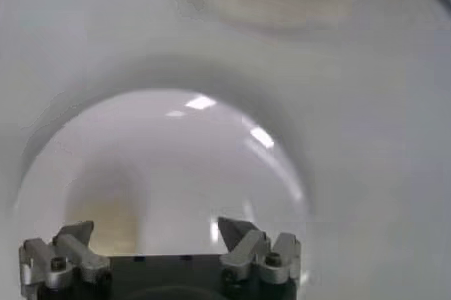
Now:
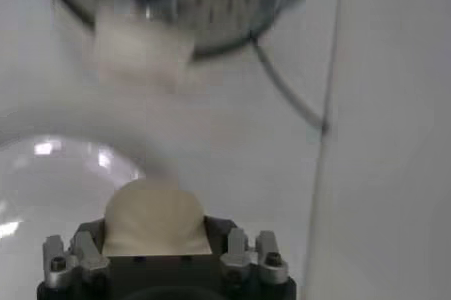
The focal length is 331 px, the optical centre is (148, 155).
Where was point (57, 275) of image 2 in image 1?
on the gripper
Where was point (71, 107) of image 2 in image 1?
[175, 53]
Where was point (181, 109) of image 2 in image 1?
[311, 52]
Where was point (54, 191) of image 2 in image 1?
[158, 157]
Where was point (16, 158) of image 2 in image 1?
[114, 116]
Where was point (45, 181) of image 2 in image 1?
[148, 145]
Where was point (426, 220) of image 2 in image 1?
out of view
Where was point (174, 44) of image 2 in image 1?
out of view
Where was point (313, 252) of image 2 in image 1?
out of view
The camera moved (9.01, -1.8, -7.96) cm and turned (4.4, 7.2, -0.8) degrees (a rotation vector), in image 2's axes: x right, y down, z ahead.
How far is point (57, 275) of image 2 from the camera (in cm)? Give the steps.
Same point in image 1: it moves with the camera, so can't triangulate
Estimated depth ≈ 14.7 cm
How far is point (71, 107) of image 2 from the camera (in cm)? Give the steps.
Same point in image 1: (175, 53)
Lens distortion: small
Without the rotation = (175, 53) rotated by (-4.4, -7.2, 0.8) degrees = (134, 81)
Parallax in x = 134 - 71 = 63 px
Pixels from centre = 134 - 148 = -14 px
Depth = (focal length × move right - pixels from centre × move ahead) / parallax = (331 × 9.01 - (-14) × (-7.96)) / 63 = (2982.31 - 111.44) / 63 = 2870.87 / 63 = 45.6 cm
